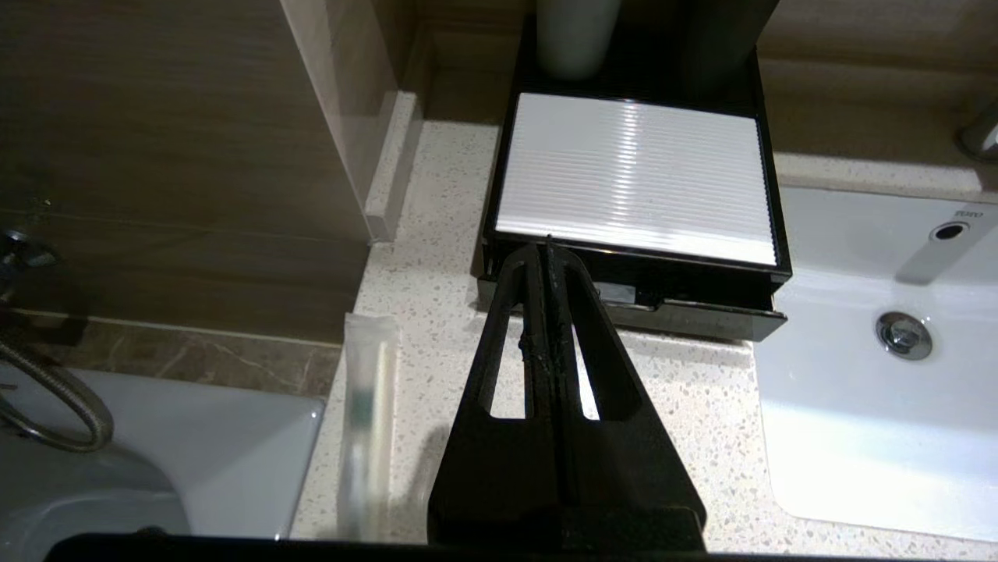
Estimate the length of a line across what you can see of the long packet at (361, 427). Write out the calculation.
Actual span ~ 3.4 cm
Edge pixels: (342, 426), (392, 429)
Apparent span = sqrt((392 - 342)**2 + (429 - 426)**2) = 50 px
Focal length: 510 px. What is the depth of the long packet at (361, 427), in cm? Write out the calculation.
Depth = focal length * actual span / apparent span = 510 * 3.4 / 50 = 34.7 cm
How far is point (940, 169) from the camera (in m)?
0.472
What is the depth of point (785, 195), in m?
0.490
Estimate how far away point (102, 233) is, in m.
0.468
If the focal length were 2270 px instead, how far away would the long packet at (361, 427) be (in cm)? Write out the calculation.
Depth = focal length * actual span / apparent span = 2270 * 3.4 / 50 = 154.4 cm
